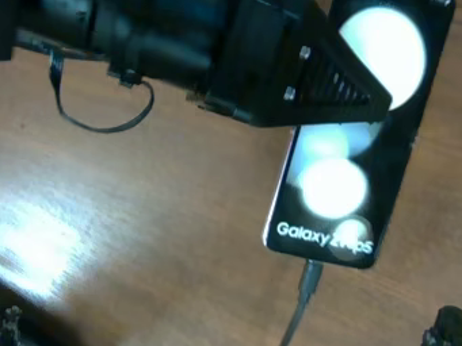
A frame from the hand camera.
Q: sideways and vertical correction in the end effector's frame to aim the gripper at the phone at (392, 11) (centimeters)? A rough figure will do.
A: Right by 9 cm / up by 5 cm
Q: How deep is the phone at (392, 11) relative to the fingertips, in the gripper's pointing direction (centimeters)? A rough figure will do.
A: 19 cm
